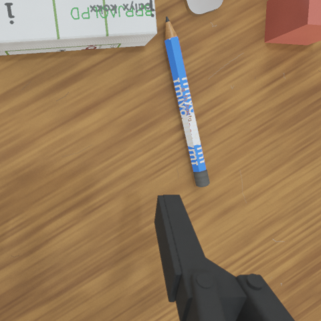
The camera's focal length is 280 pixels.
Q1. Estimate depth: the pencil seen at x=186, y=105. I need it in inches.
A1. 7.2

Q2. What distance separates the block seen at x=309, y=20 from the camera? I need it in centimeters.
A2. 17.4

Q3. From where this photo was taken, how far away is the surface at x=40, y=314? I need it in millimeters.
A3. 175

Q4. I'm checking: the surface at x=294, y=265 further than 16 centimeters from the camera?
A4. Yes.

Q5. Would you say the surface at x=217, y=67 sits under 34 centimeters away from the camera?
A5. Yes.

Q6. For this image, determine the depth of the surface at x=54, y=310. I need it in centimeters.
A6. 17.8

